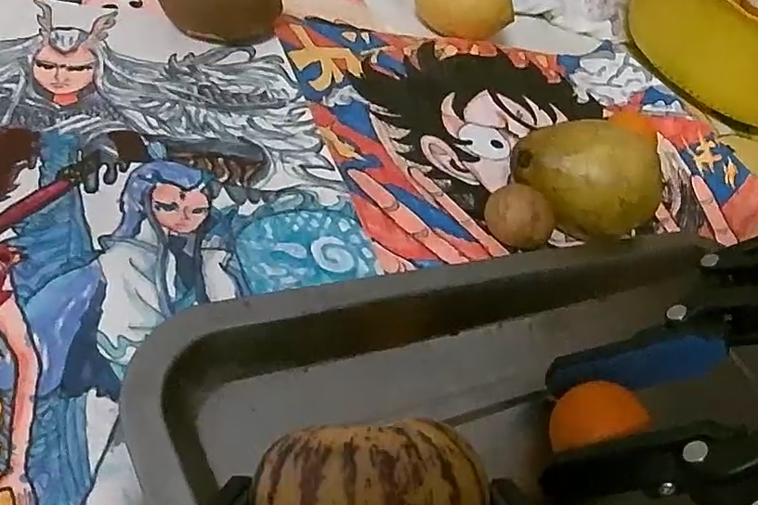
If you guide a person sharing the camera's view toward the pear @ (587, 174) by clock directions, with 12 straight ahead, is it closer to 3 o'clock or 9 o'clock?
Answer:
3 o'clock
If arms enter from the left and right edges of the photo and the nearer arm always does the grasp, should the right arm take the yellow bowl @ (718, 46)?
Answer:
yes
